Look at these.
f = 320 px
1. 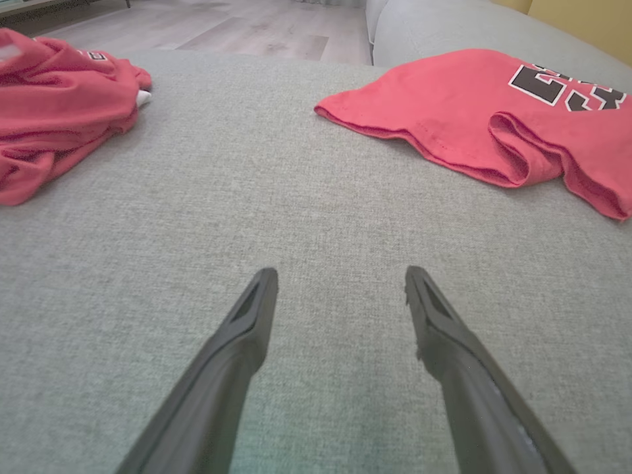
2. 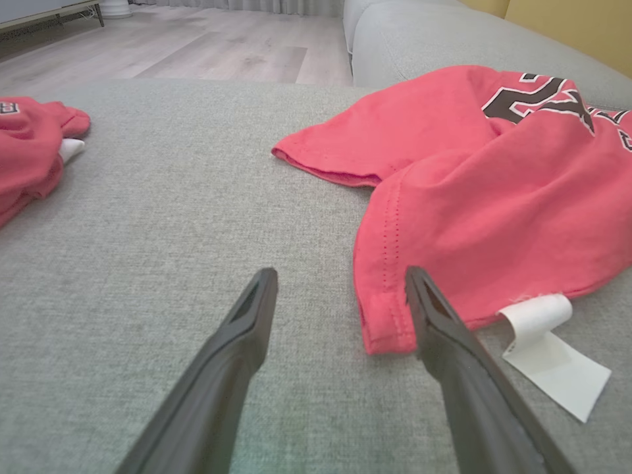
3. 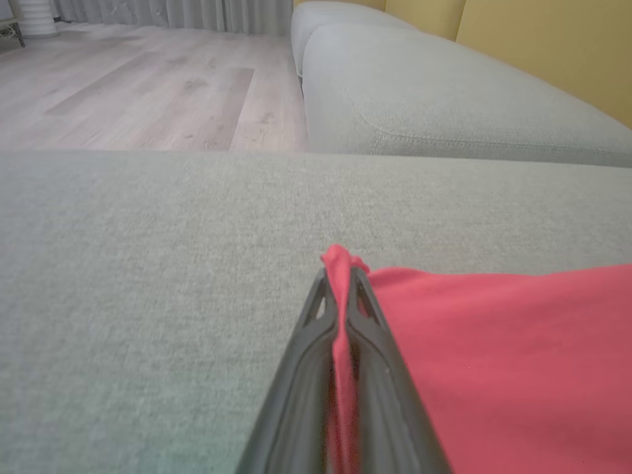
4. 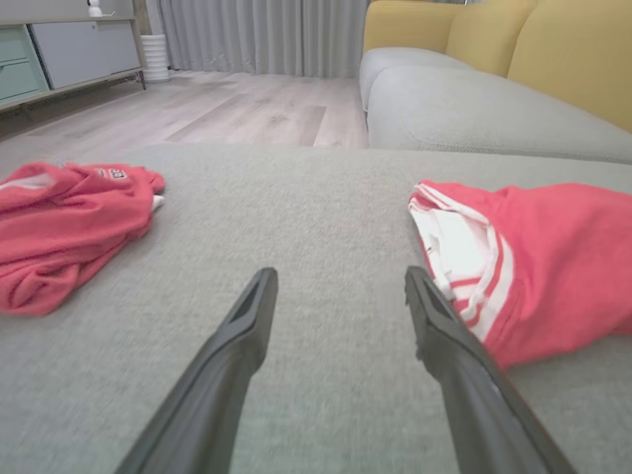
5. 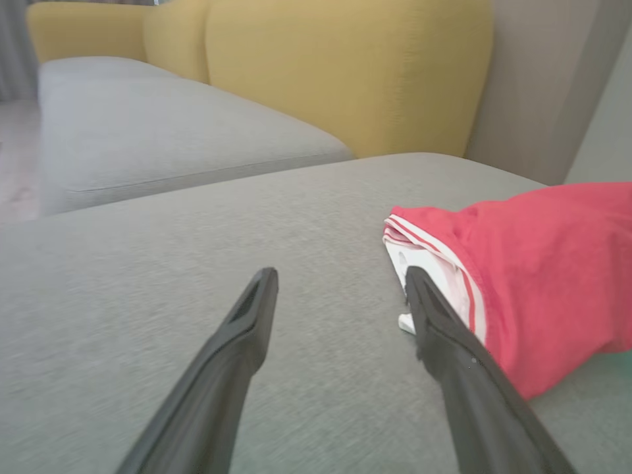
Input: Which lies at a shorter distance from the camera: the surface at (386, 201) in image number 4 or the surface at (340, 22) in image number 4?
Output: the surface at (386, 201) in image number 4
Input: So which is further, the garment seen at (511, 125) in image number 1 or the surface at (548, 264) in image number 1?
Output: the garment seen at (511, 125) in image number 1
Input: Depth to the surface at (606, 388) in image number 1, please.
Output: approx. 115 millimeters
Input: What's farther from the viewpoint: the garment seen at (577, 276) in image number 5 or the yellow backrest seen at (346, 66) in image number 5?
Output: the yellow backrest
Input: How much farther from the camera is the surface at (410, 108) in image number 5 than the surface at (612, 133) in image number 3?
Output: 175 millimeters
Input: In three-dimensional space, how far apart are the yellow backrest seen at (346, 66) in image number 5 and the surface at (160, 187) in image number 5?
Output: approx. 489 millimeters
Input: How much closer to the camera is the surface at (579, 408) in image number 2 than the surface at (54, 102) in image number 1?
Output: 77 millimeters
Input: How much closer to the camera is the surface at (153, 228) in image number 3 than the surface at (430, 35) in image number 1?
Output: 520 millimeters
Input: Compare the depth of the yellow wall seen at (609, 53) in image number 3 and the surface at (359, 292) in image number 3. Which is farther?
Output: the yellow wall seen at (609, 53) in image number 3
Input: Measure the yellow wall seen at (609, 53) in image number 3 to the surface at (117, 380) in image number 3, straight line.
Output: approx. 980 millimeters
